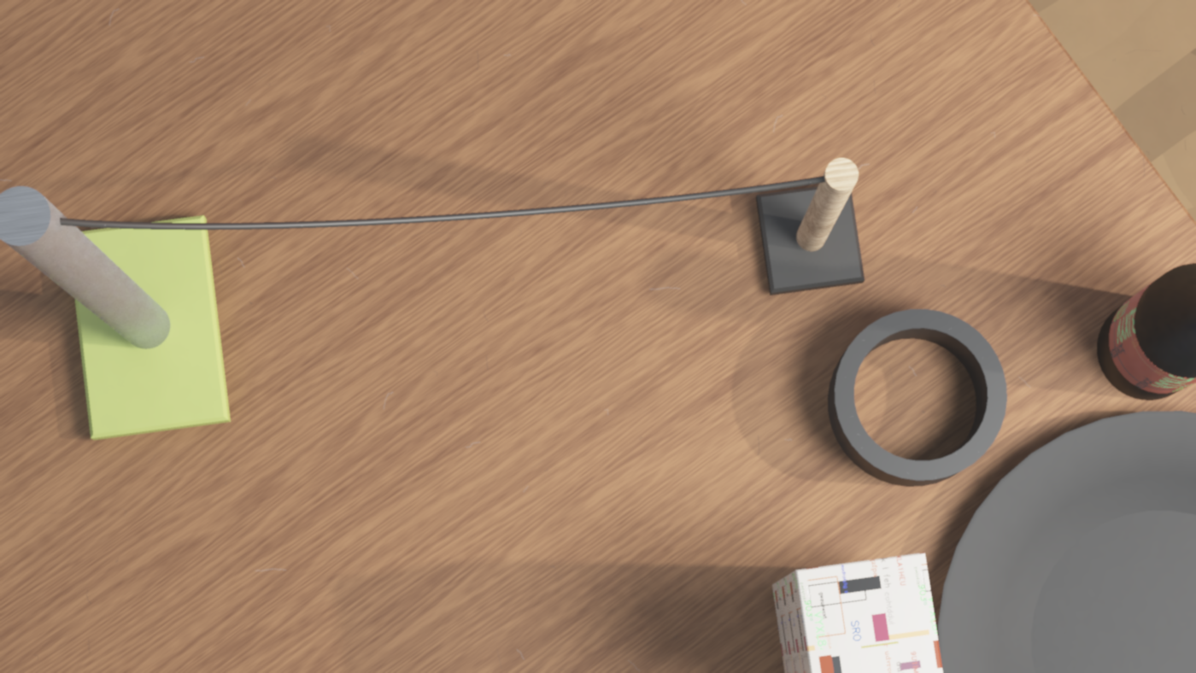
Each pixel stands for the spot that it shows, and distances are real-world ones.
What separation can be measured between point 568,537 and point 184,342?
0.820 ft

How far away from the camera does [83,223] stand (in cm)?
131.9

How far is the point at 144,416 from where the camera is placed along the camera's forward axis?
1651mm

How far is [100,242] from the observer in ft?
5.46

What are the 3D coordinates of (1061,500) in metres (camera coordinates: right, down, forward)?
(0.267, 0.095, 1.649)

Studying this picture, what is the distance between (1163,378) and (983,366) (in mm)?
105

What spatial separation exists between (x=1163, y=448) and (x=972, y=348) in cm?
12.9

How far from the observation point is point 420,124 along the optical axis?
5.542 ft

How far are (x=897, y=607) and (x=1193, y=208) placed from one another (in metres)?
1.25

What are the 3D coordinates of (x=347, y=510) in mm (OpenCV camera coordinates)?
(-146, 101, 1660)

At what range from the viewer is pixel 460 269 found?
1.68 m

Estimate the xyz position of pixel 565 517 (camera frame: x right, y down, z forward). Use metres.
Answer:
(-0.019, 0.105, 1.660)

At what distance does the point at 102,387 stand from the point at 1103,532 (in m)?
0.58

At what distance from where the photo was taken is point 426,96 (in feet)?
5.55

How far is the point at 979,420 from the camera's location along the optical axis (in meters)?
1.64

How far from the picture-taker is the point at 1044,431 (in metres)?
1.67

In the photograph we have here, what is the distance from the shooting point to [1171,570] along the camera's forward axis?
165.2cm

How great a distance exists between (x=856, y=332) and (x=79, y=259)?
0.51 metres
